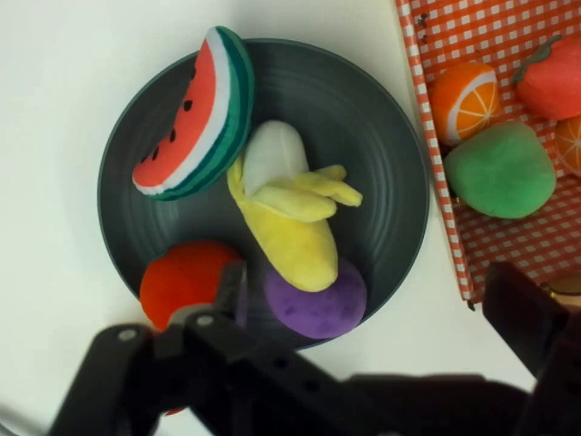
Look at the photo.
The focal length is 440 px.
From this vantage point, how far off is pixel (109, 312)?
40.2 centimeters

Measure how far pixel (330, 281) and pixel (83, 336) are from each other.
25.4 centimeters

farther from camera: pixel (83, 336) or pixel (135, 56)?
pixel (83, 336)

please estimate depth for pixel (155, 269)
32.3 centimeters

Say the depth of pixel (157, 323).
32.7 centimeters

